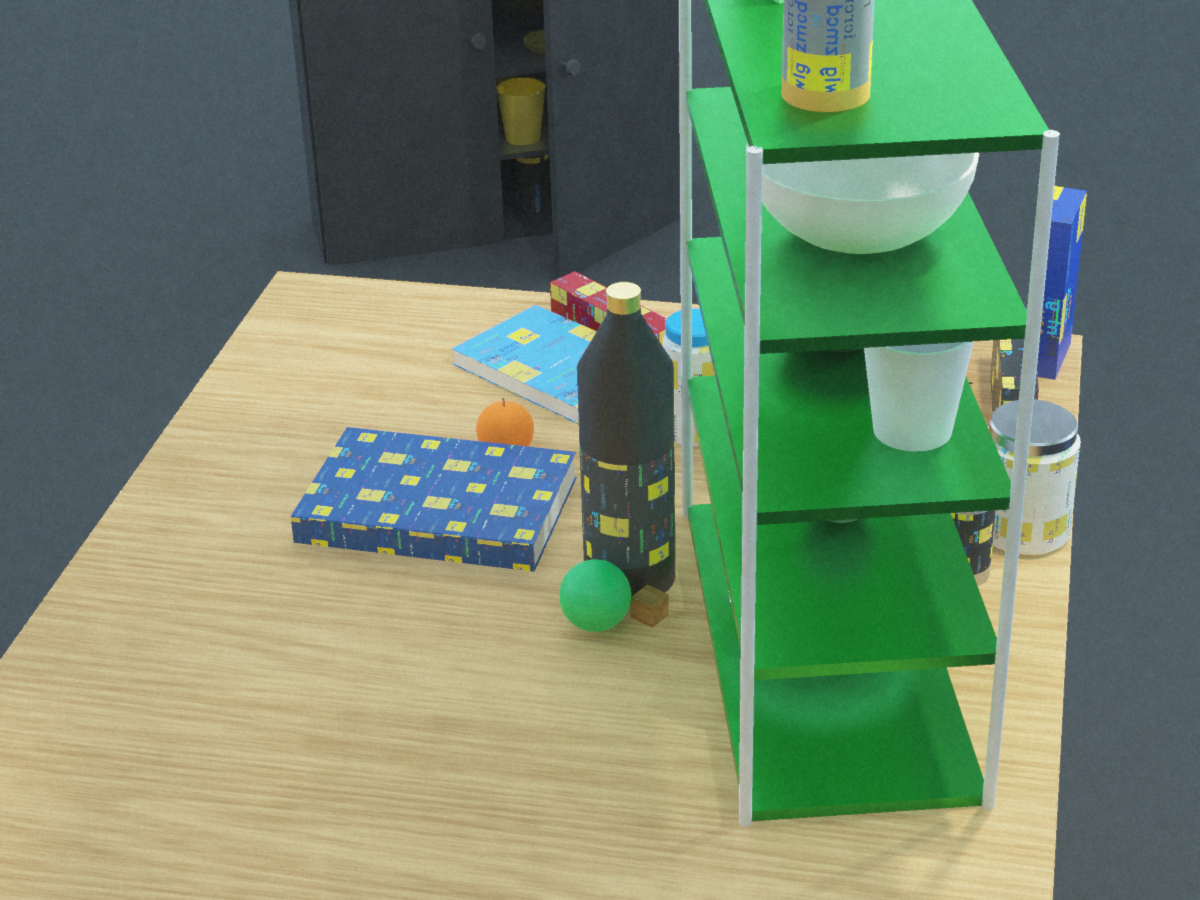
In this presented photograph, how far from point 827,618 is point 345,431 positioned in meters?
0.69

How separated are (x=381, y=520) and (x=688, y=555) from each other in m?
0.30

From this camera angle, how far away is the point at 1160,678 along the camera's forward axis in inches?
115.12

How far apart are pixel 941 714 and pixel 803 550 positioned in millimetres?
195

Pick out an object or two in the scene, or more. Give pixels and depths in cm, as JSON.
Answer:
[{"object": "jar", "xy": [1042, 475], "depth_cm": 203.8}, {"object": "cup", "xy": [916, 392], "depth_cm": 165.1}]

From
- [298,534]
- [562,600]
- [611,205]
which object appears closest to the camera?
[562,600]

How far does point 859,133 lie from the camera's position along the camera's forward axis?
4.859ft

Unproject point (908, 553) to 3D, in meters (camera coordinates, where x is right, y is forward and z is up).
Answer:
(0.260, 1.829, -0.087)

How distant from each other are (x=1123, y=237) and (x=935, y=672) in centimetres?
226.7

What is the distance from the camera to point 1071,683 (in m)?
2.92

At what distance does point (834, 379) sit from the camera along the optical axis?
1784 mm

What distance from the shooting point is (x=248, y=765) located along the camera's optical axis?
73.40 inches

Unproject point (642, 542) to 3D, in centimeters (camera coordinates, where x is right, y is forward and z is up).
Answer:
(3.9, 201.1, -8.6)

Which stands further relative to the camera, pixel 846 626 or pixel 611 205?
pixel 611 205

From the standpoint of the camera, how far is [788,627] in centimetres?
174.7

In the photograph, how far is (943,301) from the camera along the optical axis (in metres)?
1.58

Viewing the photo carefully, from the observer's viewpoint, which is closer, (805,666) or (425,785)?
(805,666)

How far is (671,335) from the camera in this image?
2.21m
